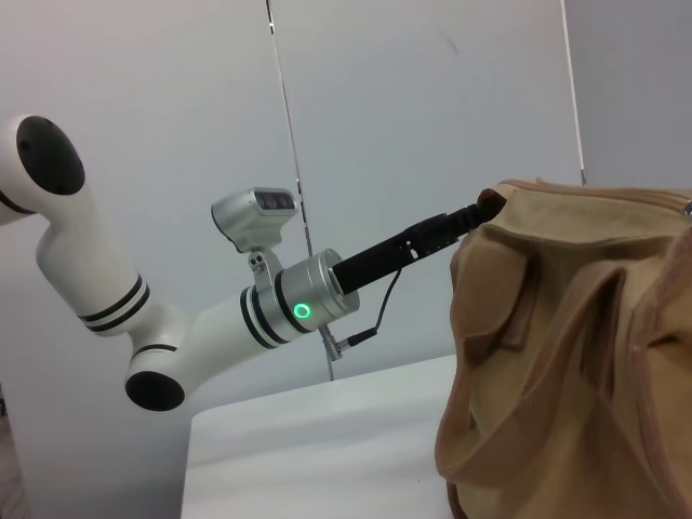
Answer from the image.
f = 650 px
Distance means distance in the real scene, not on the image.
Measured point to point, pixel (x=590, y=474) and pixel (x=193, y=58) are 704 millimetres apart.
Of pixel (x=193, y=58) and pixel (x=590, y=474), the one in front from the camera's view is pixel (x=590, y=474).
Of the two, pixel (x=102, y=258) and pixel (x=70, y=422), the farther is pixel (x=70, y=422).
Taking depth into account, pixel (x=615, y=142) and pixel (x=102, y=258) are 654 millimetres apart.
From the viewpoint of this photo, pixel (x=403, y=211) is 899 millimetres away.
